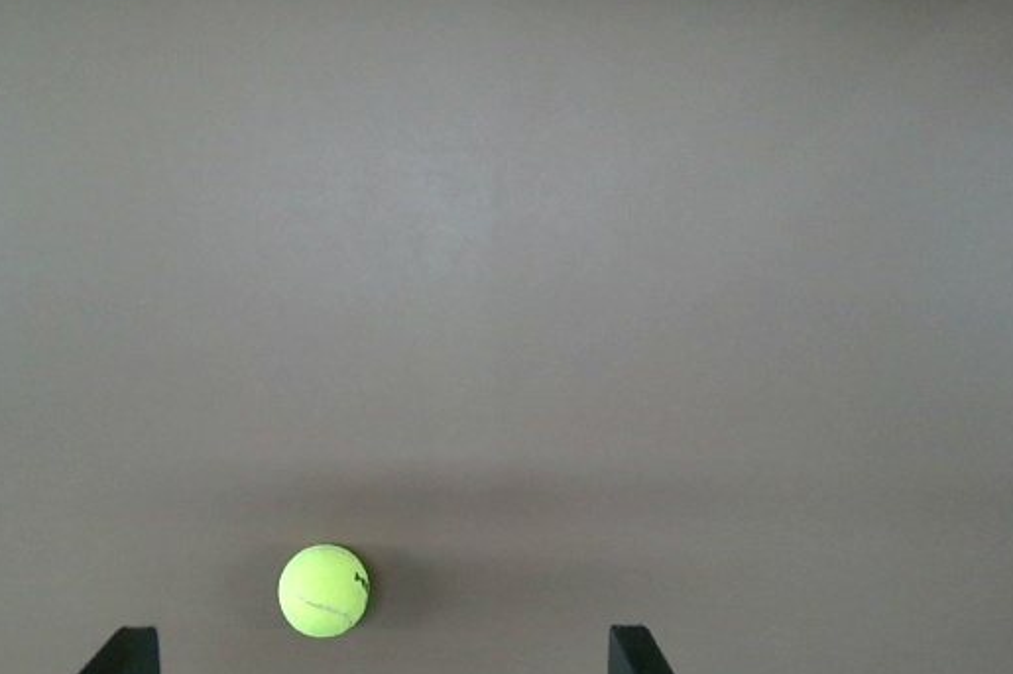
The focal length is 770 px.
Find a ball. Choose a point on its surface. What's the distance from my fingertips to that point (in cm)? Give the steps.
Where the fingertips would meet: at (387, 642), depth ≈ 16.4 cm
Ball: at (325, 592), depth ≈ 52.6 cm
Ahead = object depth - fingertip depth = 52.6 - 16.4 = 36.2 cm
Right of the fingertips ≈ -6.5 cm
Down from the fingertips ≈ 10.3 cm
Total distance = sqrt(ahead^2 + right^2 + down^2) = sqrt(36.2^2 + (-6.5)^2 + 10.3^2) = 38.2 cm
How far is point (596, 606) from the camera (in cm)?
58.0
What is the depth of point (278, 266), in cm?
57.6
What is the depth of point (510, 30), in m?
0.56
